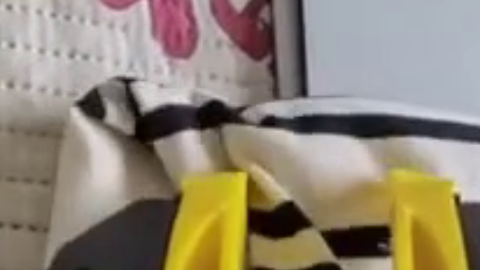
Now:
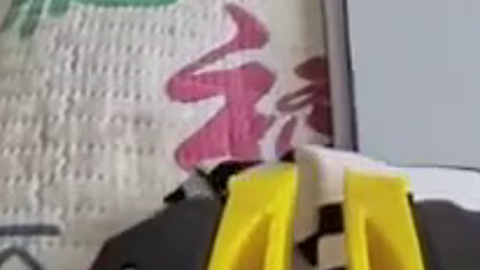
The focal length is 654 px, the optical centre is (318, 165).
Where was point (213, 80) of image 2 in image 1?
out of view
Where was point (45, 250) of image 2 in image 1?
out of view
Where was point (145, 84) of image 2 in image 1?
out of view
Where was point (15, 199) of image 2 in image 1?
out of view
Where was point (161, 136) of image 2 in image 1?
out of view
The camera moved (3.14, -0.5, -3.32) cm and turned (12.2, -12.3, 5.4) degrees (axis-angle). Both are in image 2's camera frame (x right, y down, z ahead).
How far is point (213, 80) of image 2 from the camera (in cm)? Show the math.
Match in image 1: out of view, so can't triangulate
Estimated depth ≈ 35.5 cm
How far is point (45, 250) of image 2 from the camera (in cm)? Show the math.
Match in image 1: out of view, so can't triangulate
Estimated depth ≈ 27.0 cm
